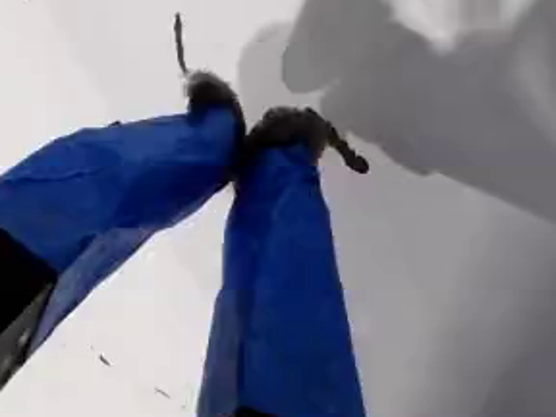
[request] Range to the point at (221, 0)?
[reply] 0.194 m
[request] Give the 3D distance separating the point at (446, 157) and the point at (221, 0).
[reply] 0.059 m
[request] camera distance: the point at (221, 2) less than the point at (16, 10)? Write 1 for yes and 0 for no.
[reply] 1
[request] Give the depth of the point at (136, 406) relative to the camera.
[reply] 0.246 m
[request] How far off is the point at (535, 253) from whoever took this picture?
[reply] 0.163 m
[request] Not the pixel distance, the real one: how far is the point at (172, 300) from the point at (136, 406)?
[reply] 0.038 m
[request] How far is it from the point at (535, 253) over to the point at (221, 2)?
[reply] 0.081 m
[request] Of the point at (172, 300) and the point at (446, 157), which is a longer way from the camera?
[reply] the point at (172, 300)
